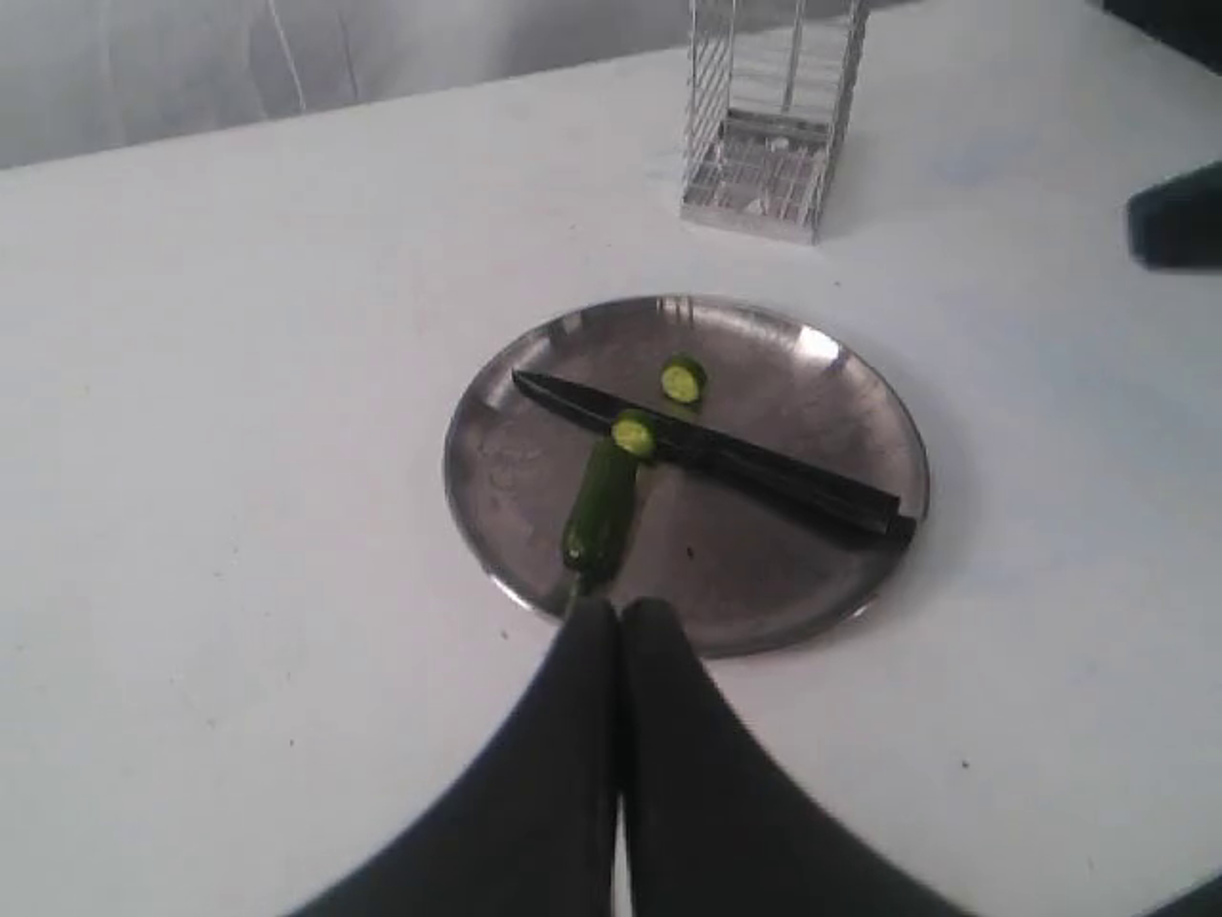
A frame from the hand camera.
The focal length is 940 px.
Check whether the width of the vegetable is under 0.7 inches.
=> no
